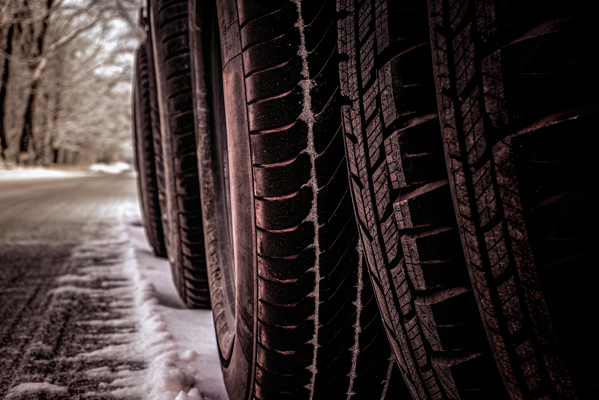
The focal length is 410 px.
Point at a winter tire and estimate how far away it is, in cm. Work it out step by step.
Position in the image: (146, 156)
Endpoints: (139, 50), (157, 255)
Apparent size = sqrt((157 - 139)^2 + (255 - 50)^2) = 206 px
True size ≈ 60.0 cm
Depth = focal length * true size / apparent size = 410 * 60.0 / 206 = 119.4 cm
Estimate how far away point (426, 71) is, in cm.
44.4
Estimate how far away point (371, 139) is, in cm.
47.1
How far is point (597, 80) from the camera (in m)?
0.382
